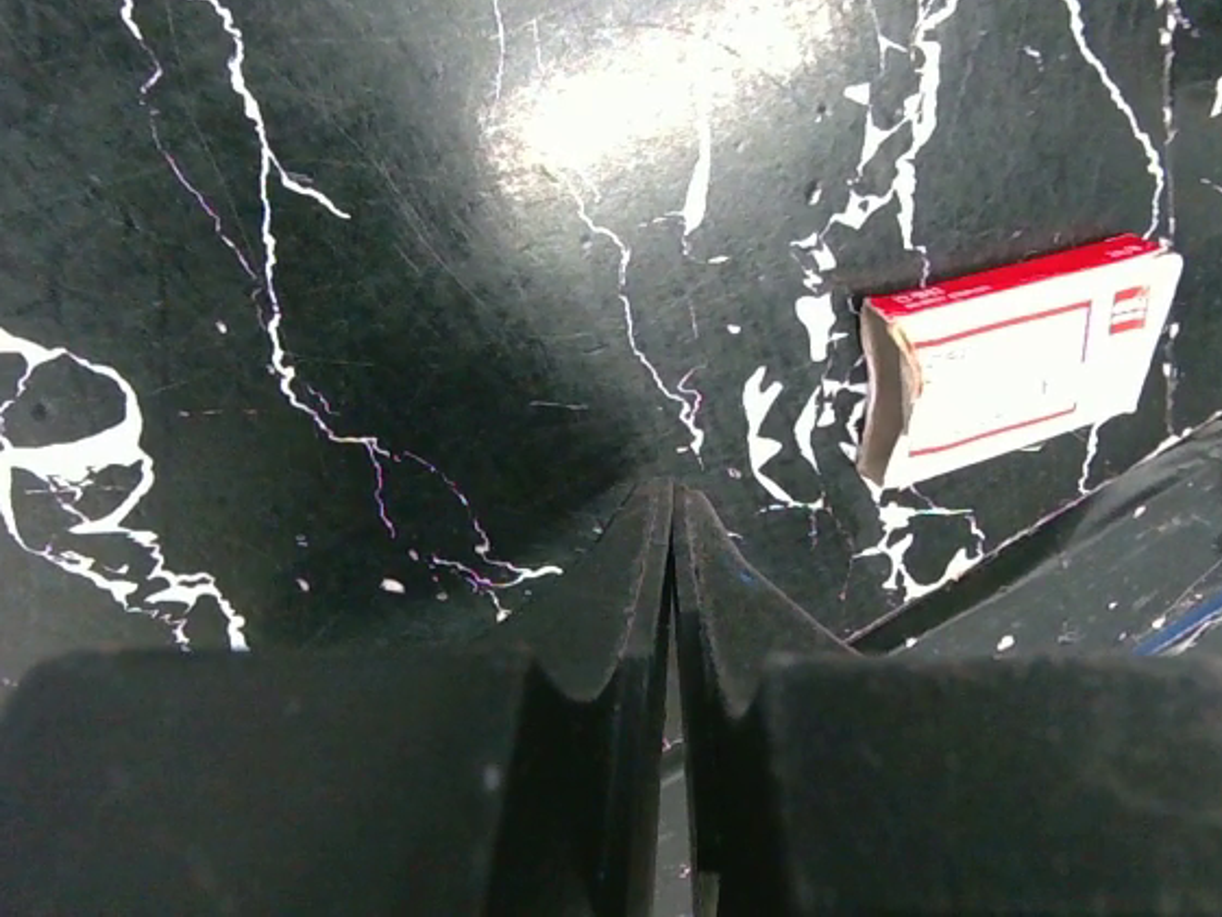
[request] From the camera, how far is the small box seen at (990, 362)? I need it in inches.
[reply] ~6.7 inches.
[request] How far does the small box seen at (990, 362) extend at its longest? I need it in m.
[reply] ~0.067 metres.
